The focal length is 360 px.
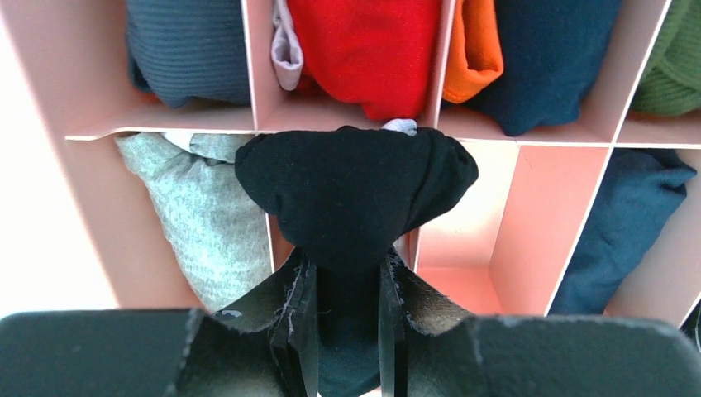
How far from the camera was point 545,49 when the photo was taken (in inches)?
4.21

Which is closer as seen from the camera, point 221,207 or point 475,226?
point 221,207

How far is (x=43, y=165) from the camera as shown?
214 millimetres

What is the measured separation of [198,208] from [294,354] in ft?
0.278

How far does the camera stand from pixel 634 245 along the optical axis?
164 millimetres

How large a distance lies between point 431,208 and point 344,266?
0.097 ft

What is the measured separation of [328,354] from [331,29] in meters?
0.104

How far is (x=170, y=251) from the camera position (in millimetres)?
175

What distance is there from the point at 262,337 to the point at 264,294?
0.040 meters

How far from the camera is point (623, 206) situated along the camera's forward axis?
0.157 m

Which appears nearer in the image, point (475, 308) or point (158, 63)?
point (158, 63)

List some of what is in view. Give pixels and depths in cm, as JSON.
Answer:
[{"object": "slate-blue cloth", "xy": [187, 45], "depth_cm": 11.3}, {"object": "red cloth", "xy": [364, 50], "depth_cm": 11.2}, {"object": "orange cloth", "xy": [475, 45], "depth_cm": 11.9}, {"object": "pink compartment tray", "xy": [530, 207], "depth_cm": 17.4}, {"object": "green cloth", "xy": [674, 70], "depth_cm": 12.4}, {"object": "navy cloth", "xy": [546, 70], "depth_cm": 10.8}]

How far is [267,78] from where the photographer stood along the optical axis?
0.419 feet

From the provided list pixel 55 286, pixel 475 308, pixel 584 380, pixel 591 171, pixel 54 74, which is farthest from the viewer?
pixel 55 286

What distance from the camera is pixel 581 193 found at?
0.437ft

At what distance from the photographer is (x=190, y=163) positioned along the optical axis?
13.1cm

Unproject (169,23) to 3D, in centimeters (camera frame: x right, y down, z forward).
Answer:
(-5.7, -5.4, 10.8)

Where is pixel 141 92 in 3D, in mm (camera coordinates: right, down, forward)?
(-86, -44, 143)
